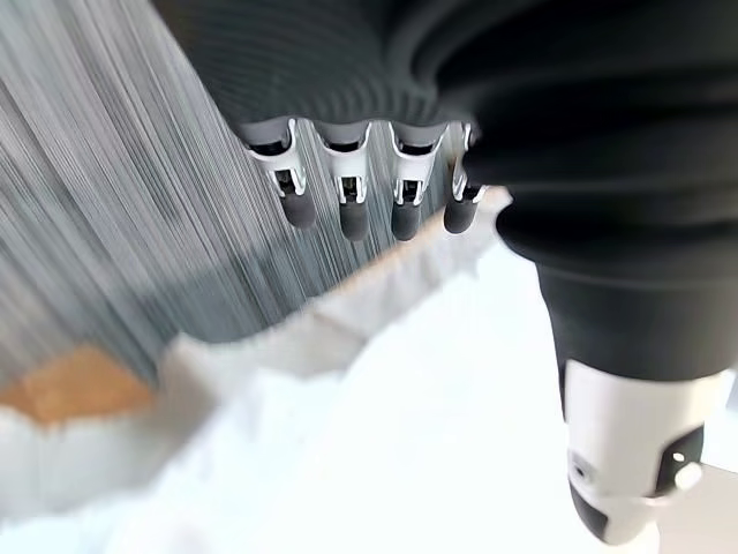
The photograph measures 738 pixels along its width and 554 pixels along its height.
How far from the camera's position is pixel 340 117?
0.262 feet

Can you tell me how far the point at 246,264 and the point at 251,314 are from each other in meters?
0.100

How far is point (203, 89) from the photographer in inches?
22.74

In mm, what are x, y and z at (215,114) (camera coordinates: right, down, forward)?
(-267, -300, 597)

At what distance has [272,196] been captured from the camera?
707 millimetres

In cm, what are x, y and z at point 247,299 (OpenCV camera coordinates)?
(-25.4, 0.5, 70.6)

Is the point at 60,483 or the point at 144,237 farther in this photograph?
the point at 144,237

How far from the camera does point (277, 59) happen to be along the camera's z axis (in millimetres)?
65

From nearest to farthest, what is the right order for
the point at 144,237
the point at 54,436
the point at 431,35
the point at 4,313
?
the point at 431,35 < the point at 54,436 < the point at 4,313 < the point at 144,237

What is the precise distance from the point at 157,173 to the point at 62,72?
0.152 m

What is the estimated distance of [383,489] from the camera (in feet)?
0.807

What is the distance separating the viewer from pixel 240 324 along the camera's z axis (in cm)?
70.4

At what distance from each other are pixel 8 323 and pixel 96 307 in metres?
0.094

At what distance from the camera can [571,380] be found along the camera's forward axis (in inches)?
2.77

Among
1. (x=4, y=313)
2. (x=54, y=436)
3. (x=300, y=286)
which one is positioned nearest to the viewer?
(x=54, y=436)

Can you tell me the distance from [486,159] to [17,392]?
61.1 cm

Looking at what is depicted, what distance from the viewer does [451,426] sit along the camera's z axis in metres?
0.289

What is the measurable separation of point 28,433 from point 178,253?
36.0 cm

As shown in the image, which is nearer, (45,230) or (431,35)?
(431,35)

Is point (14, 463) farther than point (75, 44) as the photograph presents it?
No

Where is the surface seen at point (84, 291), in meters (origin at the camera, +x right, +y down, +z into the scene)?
(-0.411, -0.008, 0.510)

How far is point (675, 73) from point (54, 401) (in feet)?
1.816

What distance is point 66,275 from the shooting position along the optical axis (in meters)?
0.492
